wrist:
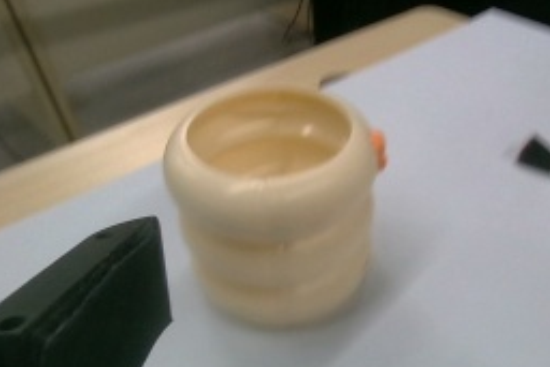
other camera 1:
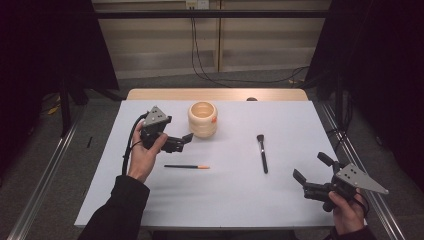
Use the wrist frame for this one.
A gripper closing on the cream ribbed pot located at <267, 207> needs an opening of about 9.7 centimeters.
